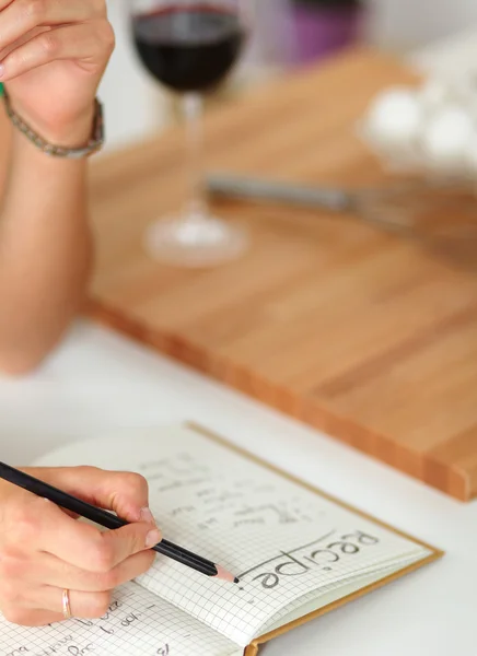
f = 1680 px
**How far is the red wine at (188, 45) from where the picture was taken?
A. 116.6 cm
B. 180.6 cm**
A

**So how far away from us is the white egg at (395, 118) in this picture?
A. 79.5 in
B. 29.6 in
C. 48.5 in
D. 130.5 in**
C

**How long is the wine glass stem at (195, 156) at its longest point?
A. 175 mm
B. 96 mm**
B

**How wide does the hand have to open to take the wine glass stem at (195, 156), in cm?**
1.0 cm

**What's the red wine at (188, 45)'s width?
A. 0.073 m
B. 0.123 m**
A

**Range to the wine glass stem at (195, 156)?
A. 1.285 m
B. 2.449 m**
A

